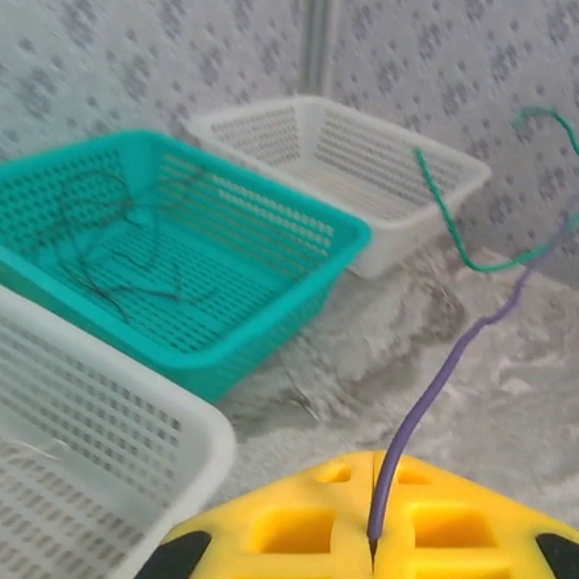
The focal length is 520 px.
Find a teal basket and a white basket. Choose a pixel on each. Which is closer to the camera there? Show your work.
Teal basket: at (184, 259), depth ≈ 60.0 cm
White basket: at (62, 525), depth ≈ 34.0 cm
Depths: 34.0 < 60.0
Closer: white basket
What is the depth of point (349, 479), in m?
0.079
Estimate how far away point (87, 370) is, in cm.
34.0
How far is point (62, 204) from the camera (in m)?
0.563
